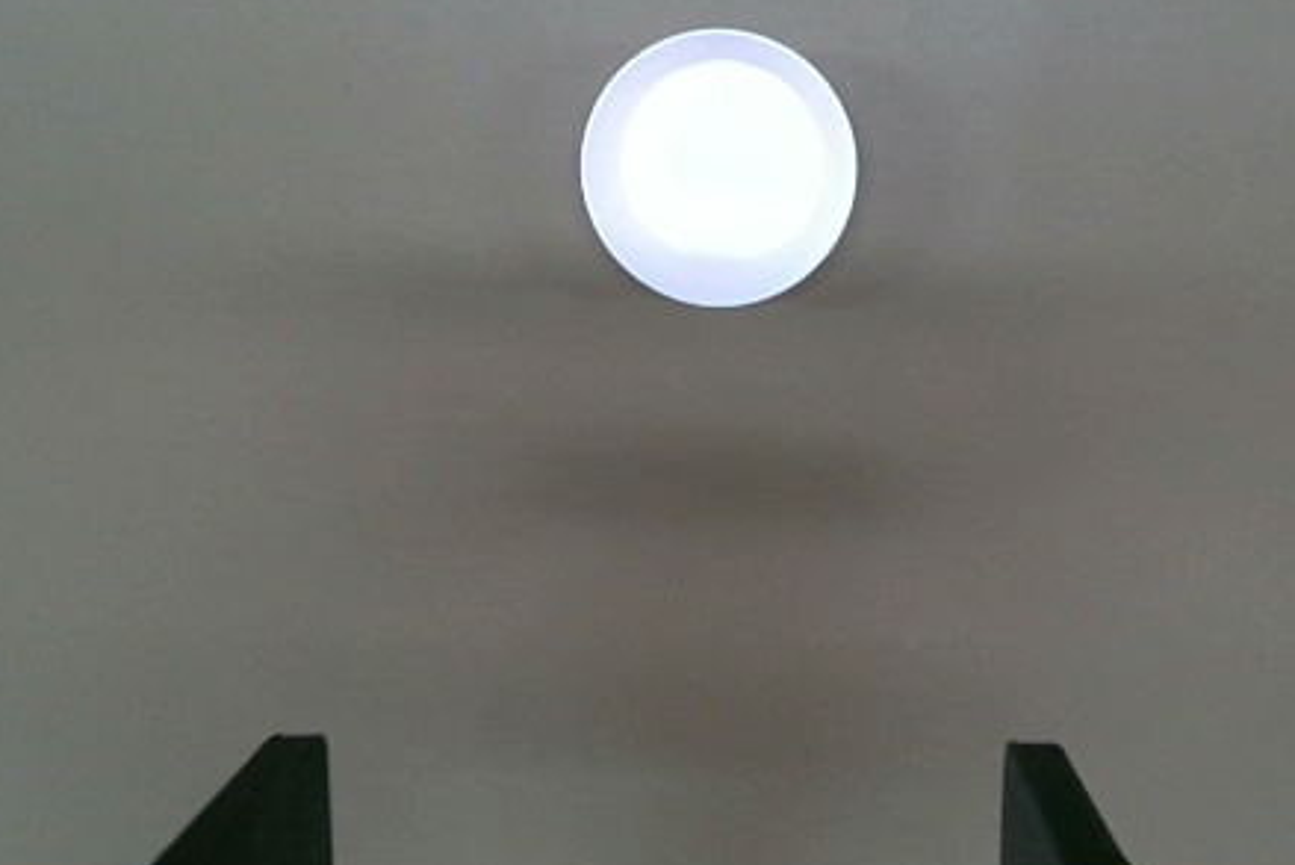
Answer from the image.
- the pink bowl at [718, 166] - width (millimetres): 129
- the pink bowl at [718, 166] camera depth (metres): 0.539
